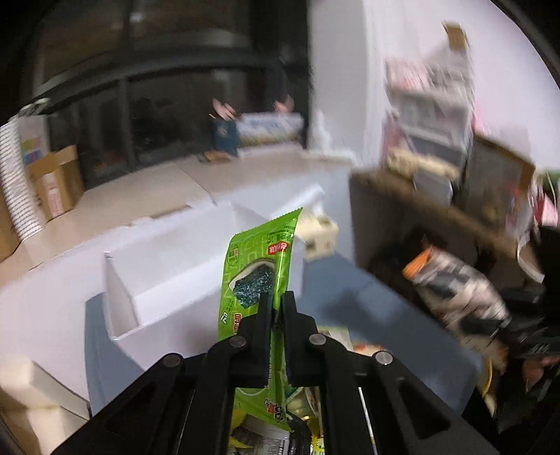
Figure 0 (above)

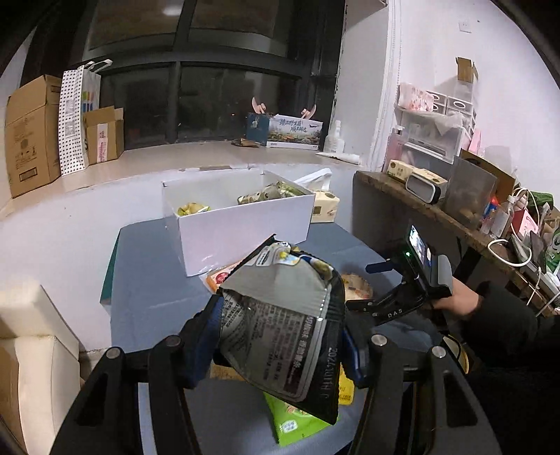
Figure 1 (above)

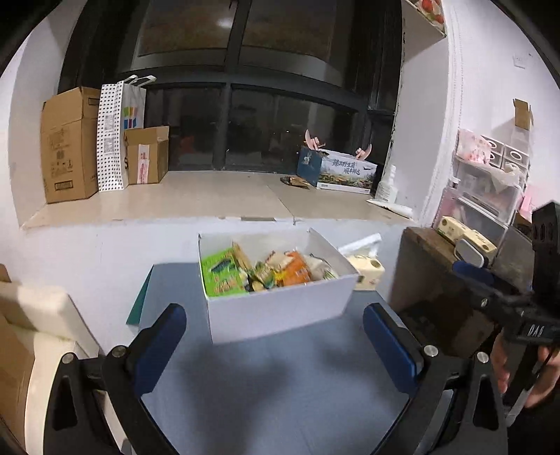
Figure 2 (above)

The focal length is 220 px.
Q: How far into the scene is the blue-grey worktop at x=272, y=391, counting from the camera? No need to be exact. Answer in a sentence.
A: That's 28 cm.
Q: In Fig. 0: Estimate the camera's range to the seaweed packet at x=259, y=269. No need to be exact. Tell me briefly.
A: Approximately 14 cm.
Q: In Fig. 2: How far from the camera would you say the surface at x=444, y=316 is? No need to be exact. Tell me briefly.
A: 101 cm, roughly.
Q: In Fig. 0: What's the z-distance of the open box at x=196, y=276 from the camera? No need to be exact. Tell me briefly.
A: Looks like 41 cm.
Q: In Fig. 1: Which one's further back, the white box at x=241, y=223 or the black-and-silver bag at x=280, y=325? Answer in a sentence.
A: The white box lies farther out.
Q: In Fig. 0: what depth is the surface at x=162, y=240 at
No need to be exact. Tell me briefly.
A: 36 cm or so.
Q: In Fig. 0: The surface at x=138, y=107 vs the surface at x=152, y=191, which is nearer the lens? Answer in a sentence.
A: It's the surface at x=152, y=191.
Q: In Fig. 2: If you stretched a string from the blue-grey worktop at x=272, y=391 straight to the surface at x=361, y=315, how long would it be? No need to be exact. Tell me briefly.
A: Best guess: 27 cm.
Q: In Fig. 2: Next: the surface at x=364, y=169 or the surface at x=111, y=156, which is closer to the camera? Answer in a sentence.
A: The surface at x=111, y=156 is closest.
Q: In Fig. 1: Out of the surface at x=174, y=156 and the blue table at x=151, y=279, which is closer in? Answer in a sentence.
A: That would be the blue table at x=151, y=279.
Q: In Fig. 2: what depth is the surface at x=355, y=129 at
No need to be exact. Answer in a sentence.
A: I'd say 102 cm.
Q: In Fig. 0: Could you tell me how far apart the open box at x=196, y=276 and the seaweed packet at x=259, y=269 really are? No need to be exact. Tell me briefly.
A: 32 cm or so.
